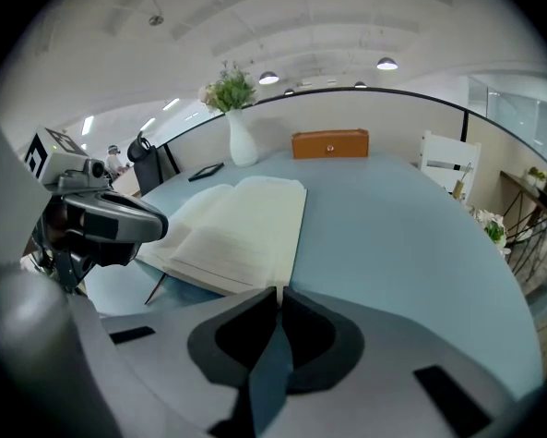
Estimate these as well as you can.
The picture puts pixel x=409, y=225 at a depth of 13.2 cm.
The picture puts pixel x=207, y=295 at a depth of 13.3 cm.
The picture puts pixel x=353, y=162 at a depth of 33.9 cm.
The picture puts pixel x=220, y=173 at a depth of 50.3 cm.
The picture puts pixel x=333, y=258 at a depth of 12.9 cm.
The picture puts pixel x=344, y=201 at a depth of 20.0 cm.
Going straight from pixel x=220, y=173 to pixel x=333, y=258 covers 50.3 cm.
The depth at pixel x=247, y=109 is 56.6 cm.
